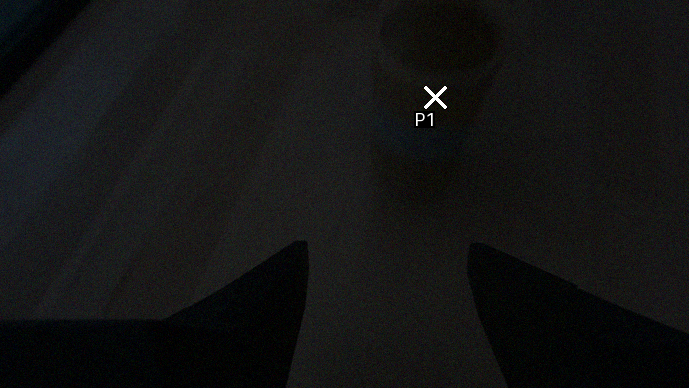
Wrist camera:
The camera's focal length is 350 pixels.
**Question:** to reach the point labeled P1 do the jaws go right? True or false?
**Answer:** True

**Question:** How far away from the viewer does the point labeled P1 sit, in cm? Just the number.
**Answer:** 16.1

